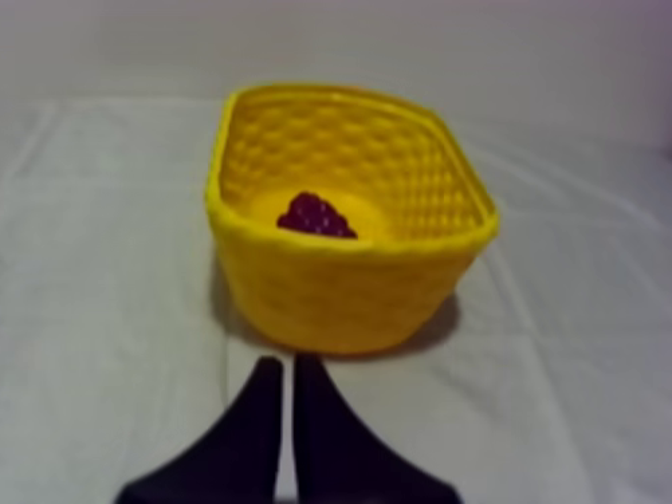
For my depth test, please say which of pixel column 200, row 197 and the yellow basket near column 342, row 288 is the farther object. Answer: pixel column 200, row 197
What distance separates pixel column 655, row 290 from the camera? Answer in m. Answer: 0.453
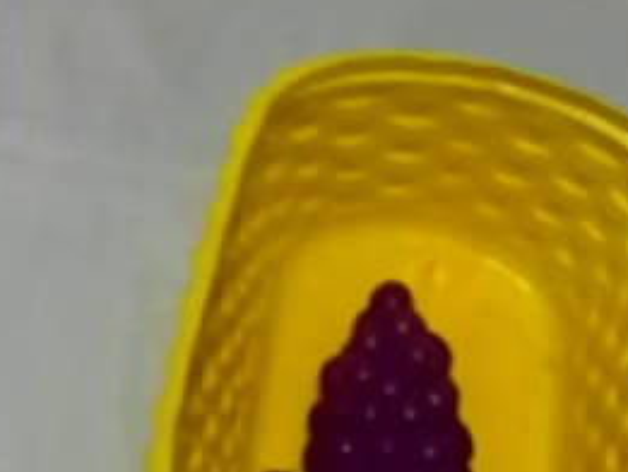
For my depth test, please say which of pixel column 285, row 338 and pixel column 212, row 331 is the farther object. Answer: pixel column 285, row 338
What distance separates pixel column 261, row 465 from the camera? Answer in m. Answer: 0.359
